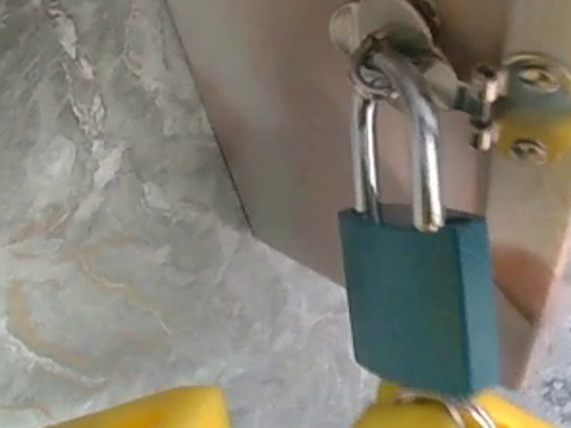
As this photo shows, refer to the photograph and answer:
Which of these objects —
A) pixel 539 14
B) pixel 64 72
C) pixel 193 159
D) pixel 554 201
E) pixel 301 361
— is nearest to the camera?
pixel 539 14

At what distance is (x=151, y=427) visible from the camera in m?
0.084

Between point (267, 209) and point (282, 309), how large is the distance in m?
0.077

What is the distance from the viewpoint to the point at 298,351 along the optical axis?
298 millimetres

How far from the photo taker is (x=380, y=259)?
111 mm

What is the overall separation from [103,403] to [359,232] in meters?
0.107

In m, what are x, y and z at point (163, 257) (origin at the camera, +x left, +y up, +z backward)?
(0.028, -0.010, -0.187)

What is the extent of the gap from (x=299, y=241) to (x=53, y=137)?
0.076m

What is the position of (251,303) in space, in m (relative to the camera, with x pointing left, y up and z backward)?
(0.010, -0.027, -0.241)

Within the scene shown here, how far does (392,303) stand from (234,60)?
0.195 feet

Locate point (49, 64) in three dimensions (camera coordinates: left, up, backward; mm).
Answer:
(39, 25, -131)

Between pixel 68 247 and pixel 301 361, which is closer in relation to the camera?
pixel 68 247

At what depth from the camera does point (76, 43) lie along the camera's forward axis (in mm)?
133

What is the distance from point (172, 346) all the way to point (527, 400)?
0.497m

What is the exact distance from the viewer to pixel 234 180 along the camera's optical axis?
0.646 feet

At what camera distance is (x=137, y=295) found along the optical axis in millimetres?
186

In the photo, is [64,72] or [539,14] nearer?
[539,14]

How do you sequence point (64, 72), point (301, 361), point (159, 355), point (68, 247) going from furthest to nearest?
point (301, 361)
point (159, 355)
point (68, 247)
point (64, 72)

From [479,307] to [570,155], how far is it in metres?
0.025

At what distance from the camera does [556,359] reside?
0.624m

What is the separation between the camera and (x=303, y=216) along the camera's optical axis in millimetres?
183

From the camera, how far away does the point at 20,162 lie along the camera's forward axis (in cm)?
13.6

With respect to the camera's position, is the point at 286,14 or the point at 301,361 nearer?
the point at 286,14
